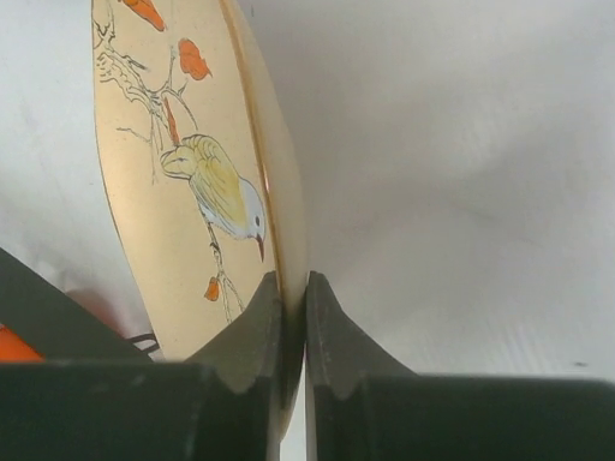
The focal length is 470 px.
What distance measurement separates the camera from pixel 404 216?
0.21 metres

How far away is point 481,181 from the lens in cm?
19.3

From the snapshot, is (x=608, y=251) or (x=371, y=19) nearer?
(x=608, y=251)

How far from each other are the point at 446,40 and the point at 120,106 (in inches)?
6.10

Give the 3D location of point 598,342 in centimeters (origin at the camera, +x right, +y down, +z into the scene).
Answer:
(11.2, 4.3, 18.1)

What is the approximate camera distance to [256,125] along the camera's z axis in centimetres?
12.6

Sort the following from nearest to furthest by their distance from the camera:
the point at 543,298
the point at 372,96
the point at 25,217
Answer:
1. the point at 543,298
2. the point at 372,96
3. the point at 25,217

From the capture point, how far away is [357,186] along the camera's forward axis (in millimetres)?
220

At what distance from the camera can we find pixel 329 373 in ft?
0.25

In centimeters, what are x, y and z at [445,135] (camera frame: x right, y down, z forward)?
(5.7, -4.0, 19.7)

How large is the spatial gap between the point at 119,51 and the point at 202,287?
113 millimetres

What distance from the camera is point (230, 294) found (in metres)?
0.19

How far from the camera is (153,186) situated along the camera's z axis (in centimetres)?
22.8

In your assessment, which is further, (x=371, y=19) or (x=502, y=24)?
(x=371, y=19)

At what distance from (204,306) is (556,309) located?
0.489 feet

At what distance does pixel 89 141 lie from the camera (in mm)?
312

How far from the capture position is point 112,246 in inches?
12.58

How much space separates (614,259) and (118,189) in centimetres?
23.2

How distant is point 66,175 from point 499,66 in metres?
0.29

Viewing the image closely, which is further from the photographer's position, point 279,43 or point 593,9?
point 279,43

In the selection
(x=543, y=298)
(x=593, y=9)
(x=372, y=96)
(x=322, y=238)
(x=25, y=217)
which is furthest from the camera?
(x=25, y=217)

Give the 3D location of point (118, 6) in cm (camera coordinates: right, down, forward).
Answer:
(-7.8, -9.2, 19.0)

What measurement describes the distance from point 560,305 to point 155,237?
187 mm
